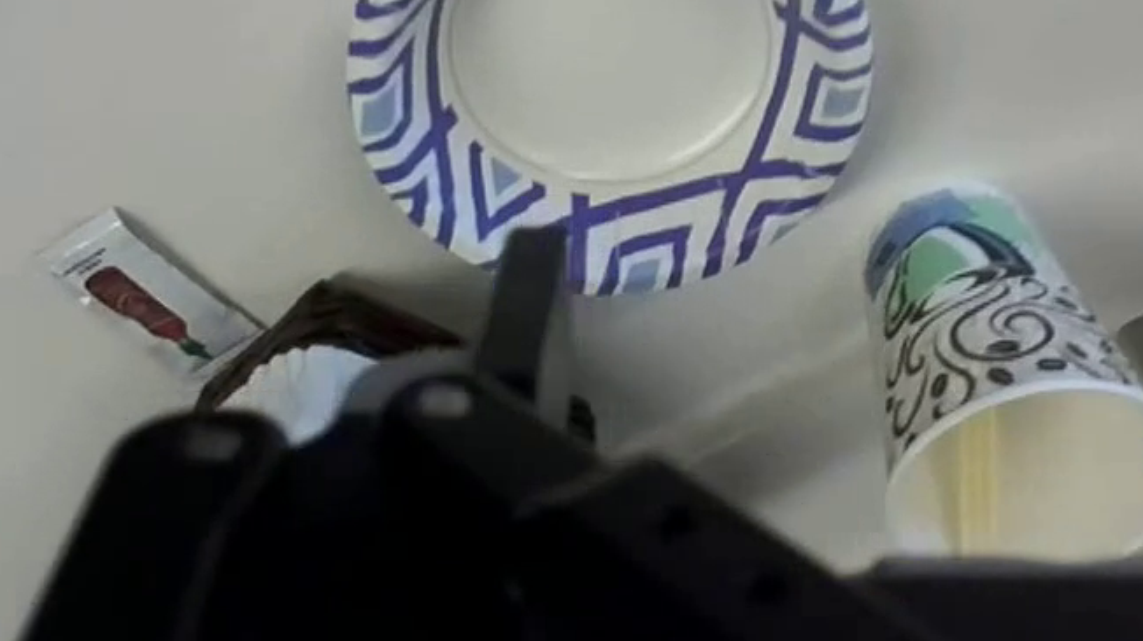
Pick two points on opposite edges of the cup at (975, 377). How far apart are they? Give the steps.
True size ≈ 7.1 cm
Opposite edges: (882, 386), (1134, 363)
Size in the image = √((1134 − 882)² + (386 − 363)²) = 253 px
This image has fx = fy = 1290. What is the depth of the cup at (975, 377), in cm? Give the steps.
Depth = focal length × true size / size in the image = 1290 × 7.1 / 253 = 36.2 cm
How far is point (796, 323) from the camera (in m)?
0.47
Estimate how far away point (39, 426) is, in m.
0.48
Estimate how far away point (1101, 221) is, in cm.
45.6
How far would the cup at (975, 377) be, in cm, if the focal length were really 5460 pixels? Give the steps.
Depth = focal length × true size / size in the image = 5460 × 7.1 / 253 = 153.2 cm
